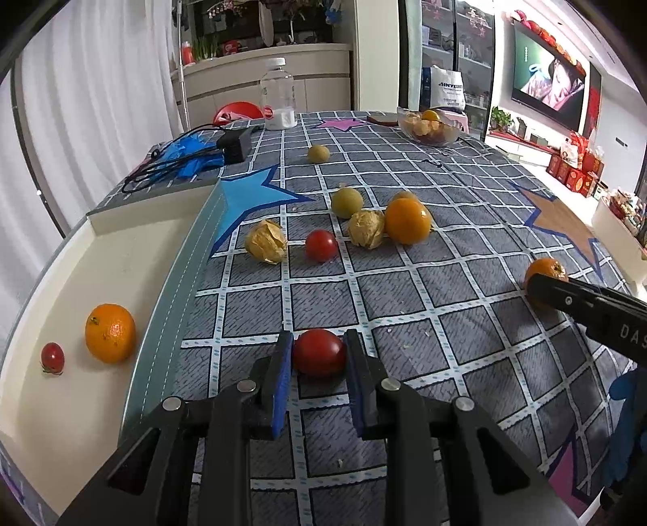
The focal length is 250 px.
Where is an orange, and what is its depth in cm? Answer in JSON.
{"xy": [407, 218], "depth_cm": 16.3}
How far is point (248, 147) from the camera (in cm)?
34.5
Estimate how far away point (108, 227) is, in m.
0.222
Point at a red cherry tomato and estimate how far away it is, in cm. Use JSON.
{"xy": [318, 351], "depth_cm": 10.5}
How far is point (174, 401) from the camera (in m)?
0.063
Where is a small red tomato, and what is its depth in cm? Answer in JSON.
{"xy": [322, 247], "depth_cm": 16.2}
